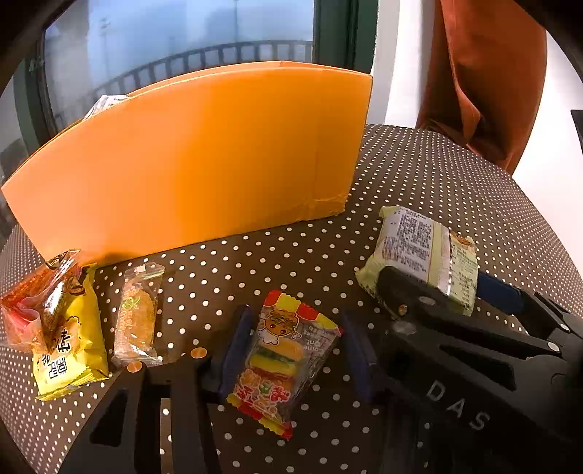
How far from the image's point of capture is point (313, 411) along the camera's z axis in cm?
9.7

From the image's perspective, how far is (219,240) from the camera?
0.17 m

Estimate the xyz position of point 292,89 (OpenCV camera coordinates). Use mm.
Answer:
(-1, -90, 99)

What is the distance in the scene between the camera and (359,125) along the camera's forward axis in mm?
128

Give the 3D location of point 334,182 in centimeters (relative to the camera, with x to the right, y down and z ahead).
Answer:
(3.0, -5.4, 16.2)

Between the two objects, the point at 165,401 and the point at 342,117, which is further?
the point at 342,117

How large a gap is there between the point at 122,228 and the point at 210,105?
109 mm

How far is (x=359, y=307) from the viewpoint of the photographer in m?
0.14

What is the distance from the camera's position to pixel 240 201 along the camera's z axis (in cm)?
15.1

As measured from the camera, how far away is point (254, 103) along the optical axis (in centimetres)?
9.9

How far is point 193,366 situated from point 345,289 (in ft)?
0.35

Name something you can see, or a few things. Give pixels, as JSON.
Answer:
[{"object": "clear-wrapped pastry", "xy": [137, 321]}, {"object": "red snack pack", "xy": [35, 310]}]

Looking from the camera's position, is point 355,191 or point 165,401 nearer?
point 165,401

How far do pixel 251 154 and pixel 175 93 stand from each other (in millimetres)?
61

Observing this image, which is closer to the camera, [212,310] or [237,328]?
[237,328]

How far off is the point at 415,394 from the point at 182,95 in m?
0.16

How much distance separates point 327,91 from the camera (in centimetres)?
10.5

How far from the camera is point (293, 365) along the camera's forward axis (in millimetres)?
99
